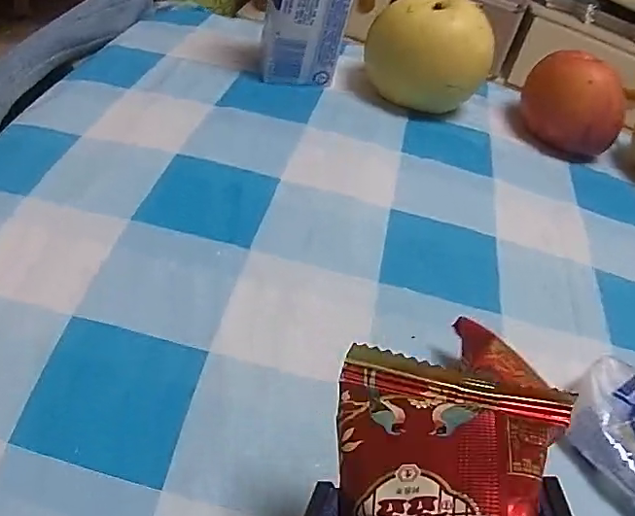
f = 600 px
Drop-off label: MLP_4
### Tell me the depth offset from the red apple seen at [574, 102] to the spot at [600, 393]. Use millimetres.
-150mm

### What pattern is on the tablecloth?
It has a blue and white checked pattern.

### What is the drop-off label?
MLP_4

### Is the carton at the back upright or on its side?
The carton is standing upright.

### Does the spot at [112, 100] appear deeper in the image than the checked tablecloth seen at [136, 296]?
Yep

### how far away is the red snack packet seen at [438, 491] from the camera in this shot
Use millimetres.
103mm

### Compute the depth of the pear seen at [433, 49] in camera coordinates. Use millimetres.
342mm

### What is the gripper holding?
It is holding a shiny red packet.

